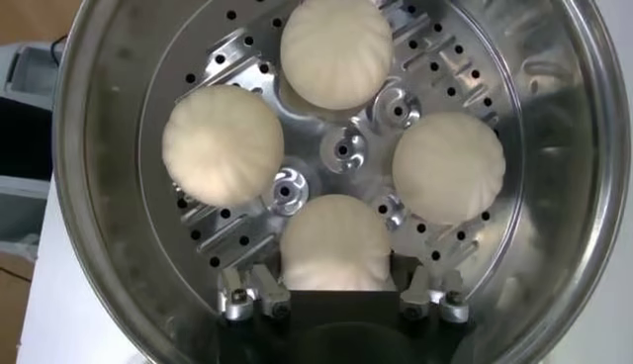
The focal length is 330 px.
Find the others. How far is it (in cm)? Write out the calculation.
Pixel: (223, 145)
Opposite edges: (223, 85), (223, 207)
Span in pixels = 207 - 85 = 122 px
True span ≈ 7.7 cm
Distance = focal length × true span / span in pixels = 330 × 7.7 / 122 = 20.8 cm
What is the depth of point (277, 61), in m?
0.235
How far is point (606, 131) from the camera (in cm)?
18.3
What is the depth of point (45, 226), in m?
0.358
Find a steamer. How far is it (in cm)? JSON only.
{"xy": [109, 119], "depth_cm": 18.2}
